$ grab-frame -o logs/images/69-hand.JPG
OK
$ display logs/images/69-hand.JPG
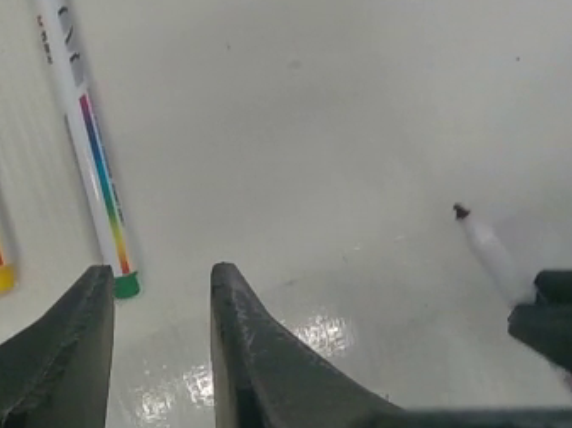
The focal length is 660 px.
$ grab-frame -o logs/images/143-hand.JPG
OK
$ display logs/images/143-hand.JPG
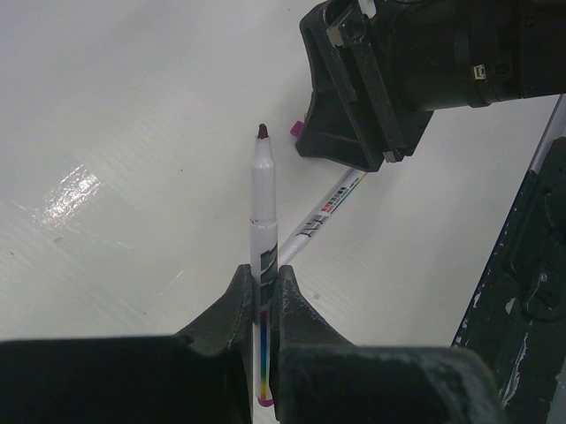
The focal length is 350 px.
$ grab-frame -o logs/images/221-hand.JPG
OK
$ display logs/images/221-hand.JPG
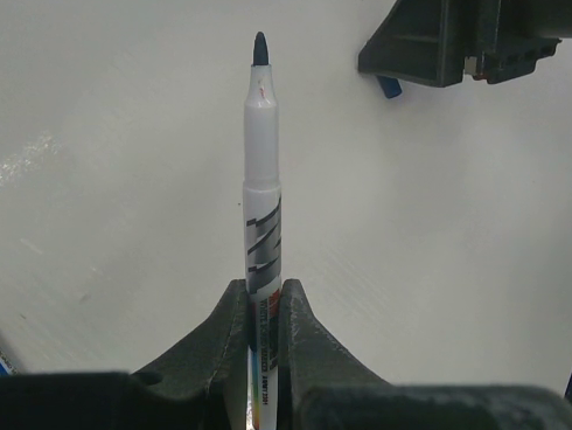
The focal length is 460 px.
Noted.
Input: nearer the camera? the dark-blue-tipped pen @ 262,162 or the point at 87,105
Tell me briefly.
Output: The dark-blue-tipped pen @ 262,162 is closest.
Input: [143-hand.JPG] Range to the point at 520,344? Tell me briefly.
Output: Its depth is about 315 mm.
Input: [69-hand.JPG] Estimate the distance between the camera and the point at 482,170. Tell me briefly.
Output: It's 255 mm away.
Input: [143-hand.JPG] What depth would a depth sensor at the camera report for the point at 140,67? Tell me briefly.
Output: It's 252 mm away.
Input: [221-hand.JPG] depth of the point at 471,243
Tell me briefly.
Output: The camera is 313 mm from the point at 471,243.
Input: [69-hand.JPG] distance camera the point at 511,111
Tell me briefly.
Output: 257 mm from the camera.
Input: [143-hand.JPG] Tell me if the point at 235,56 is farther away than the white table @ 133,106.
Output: Yes
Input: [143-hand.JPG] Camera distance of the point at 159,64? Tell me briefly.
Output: 258 mm, roughly.
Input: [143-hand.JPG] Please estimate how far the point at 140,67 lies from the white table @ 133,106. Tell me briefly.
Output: Roughly 33 mm in a straight line.
